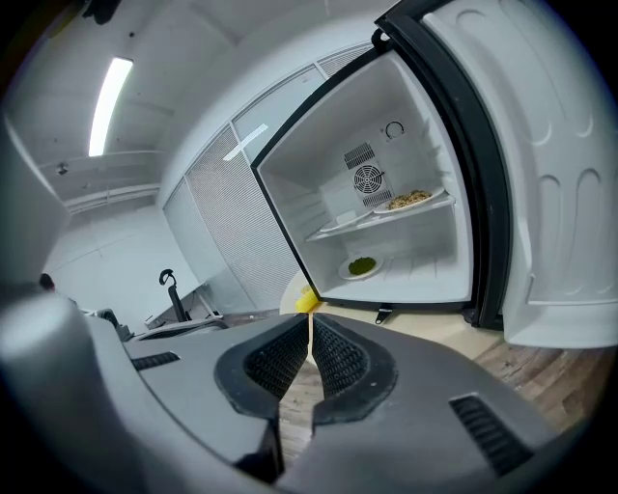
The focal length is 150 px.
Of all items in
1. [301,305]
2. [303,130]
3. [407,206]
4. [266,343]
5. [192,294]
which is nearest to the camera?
[266,343]

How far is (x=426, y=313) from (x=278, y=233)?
1464 millimetres

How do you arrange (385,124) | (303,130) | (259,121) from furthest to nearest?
(259,121) > (385,124) > (303,130)

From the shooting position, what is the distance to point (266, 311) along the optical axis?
6.549 ft

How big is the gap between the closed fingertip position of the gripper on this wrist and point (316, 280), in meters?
0.323

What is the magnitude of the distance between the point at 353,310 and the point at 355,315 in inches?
0.93

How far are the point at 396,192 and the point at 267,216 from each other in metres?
1.375

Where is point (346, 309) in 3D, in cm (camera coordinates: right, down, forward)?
(10.6, 19.1, 39.4)

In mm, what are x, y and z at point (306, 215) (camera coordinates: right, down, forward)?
(-9, -85, 442)

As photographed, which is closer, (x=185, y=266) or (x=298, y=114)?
(x=298, y=114)

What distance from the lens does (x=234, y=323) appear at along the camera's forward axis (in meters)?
2.047

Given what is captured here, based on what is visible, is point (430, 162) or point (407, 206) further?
point (430, 162)

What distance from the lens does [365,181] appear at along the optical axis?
1.282 ft

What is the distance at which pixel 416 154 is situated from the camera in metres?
0.283

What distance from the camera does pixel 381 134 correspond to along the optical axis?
0.310 meters

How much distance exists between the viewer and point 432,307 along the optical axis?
8.90 inches

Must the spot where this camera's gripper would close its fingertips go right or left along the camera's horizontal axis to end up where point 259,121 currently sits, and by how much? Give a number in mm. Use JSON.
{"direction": "left", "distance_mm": 536}

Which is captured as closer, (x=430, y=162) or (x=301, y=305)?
(x=430, y=162)

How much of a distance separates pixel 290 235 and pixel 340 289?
0.691ft

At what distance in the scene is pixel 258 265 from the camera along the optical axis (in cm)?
178.6

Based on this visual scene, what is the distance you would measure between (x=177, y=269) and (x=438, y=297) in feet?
10.939

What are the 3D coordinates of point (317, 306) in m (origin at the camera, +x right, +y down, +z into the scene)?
(0.025, 0.213, 0.466)

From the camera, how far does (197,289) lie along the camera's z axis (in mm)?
2308

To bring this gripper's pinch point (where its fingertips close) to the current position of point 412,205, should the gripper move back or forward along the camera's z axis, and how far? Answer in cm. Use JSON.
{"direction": "forward", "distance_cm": 10.5}

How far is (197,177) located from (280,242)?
159.0cm

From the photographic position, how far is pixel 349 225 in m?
0.321

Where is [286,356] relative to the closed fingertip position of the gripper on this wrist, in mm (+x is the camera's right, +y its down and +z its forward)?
(-7, 14, -33)
